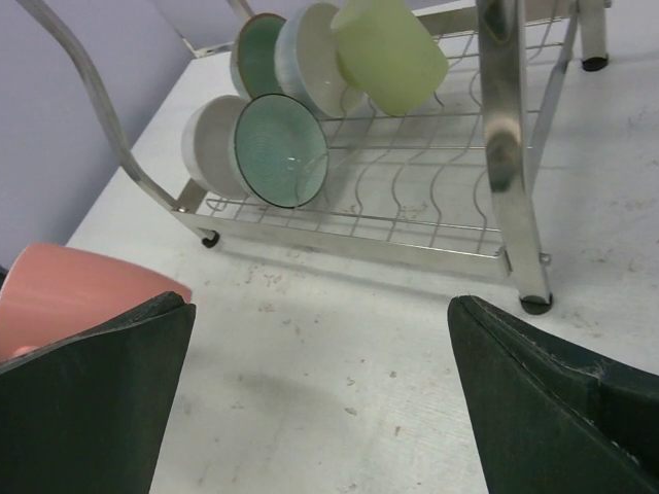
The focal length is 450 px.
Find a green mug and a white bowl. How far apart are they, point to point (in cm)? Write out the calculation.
Green mug: pixel (392, 64), depth ≈ 41.1 cm
White bowl: pixel (210, 126), depth ≈ 45.2 cm
Gap across the image ≈ 18.4 cm
Depth gap = 45.2 - 41.1 = 4.1 cm
Distance = sqrt(gap across the image^2 + depth gap^2) = sqrt(18.4^2 + 4.1^2) = 18.9 cm
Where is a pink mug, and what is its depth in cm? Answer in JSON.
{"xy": [71, 287], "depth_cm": 26.1}
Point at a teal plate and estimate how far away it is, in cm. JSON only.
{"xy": [277, 149], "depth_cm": 45.1}
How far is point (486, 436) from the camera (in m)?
0.118
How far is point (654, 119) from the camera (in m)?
0.373
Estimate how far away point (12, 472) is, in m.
0.066
